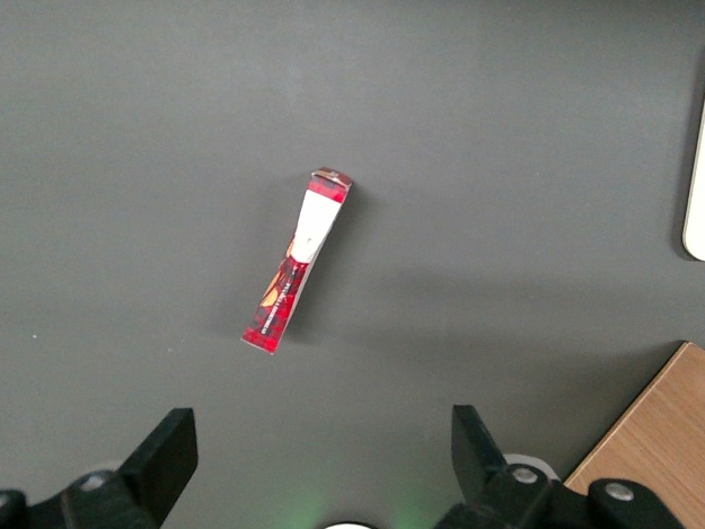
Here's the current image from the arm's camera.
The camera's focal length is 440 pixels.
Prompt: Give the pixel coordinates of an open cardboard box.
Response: I don't see any open cardboard box in this image.

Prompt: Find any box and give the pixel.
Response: <297, 261>

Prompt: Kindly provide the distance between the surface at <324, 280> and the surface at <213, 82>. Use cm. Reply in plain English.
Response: Around 28.0 cm.

